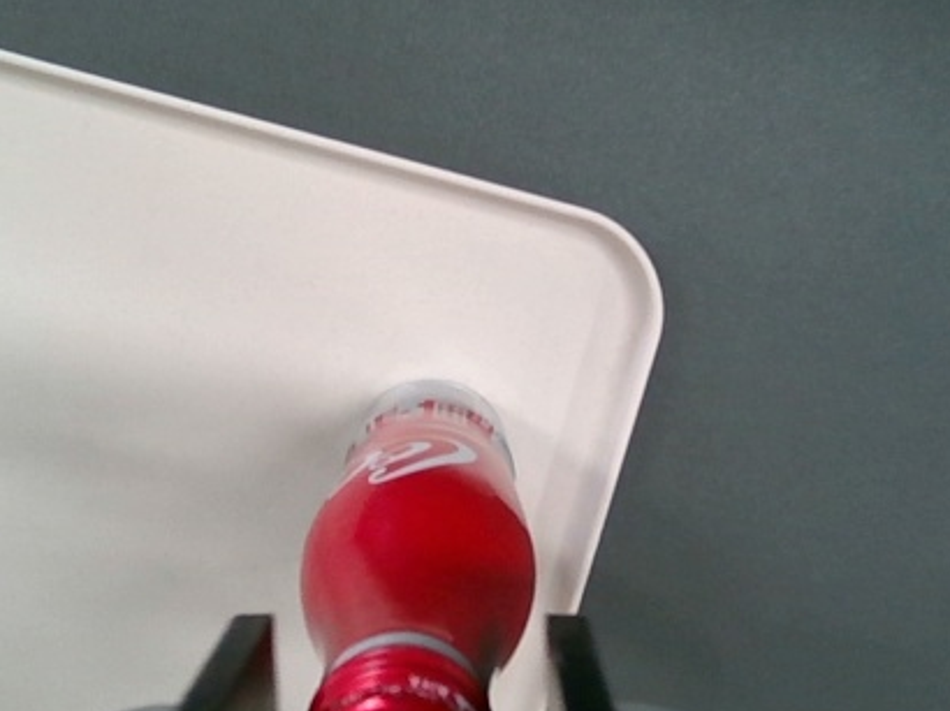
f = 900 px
1. Would a 0.07 m advance of the TCP along its approach vector fall short of the pale tray seen at (x=49, y=378)? (yes/no)
Yes.
2. What's the lateral misalignment of the coke bottle seen at (x=408, y=665) relative to the jaws?
The left/right displacement of the coke bottle seen at (x=408, y=665) relative to the tool tip is 0.003 m to the right.
3. Left or right: which way must the jaws travel to line up with the pale tray seen at (x=49, y=378)?
To grasp the pale tray seen at (x=49, y=378), the jaws have to slide left.
